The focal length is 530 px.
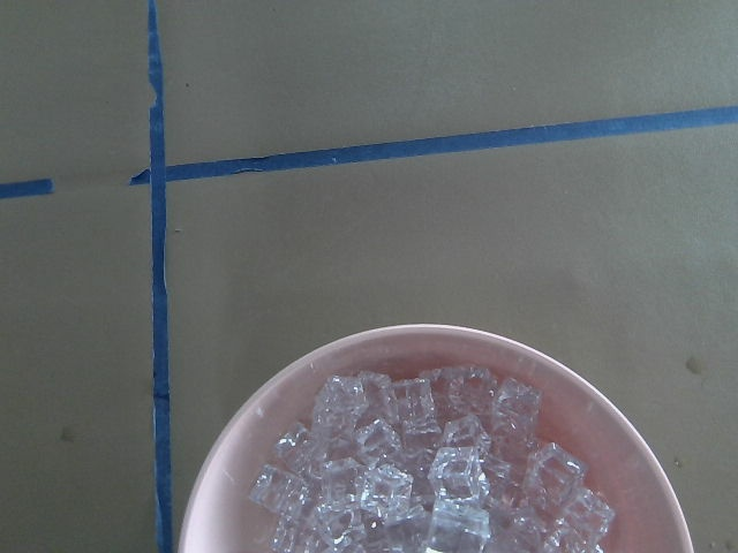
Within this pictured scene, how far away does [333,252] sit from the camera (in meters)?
0.327

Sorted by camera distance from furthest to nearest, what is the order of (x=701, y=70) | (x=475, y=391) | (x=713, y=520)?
(x=701, y=70), (x=713, y=520), (x=475, y=391)

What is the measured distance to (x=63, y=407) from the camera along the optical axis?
0.334 meters

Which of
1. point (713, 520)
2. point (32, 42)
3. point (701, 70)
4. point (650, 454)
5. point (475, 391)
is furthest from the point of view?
point (32, 42)

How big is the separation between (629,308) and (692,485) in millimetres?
103

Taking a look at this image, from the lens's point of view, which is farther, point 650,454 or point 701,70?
point 701,70

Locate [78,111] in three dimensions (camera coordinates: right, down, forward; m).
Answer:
(-0.193, -0.109, 0.353)

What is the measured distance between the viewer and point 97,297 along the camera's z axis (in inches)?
13.34

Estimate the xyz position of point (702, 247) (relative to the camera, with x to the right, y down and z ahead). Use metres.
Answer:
(0.192, -0.016, 0.307)

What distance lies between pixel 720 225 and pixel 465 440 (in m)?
0.195

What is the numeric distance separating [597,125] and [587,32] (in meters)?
0.059

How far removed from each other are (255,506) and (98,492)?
0.408ft

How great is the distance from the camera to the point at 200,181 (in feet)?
1.115

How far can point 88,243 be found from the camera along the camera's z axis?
343 millimetres

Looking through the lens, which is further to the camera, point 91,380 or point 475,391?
point 91,380

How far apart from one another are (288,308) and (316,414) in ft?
0.260

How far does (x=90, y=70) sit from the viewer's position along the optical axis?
14.00 inches

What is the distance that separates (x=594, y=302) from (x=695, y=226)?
0.073 meters

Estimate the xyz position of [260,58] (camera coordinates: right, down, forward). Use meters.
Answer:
(-0.071, -0.140, 0.344)

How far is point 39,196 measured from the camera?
0.350m

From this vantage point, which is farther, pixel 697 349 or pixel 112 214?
pixel 112 214

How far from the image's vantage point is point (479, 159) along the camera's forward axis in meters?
0.324

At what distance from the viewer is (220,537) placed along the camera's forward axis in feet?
0.817
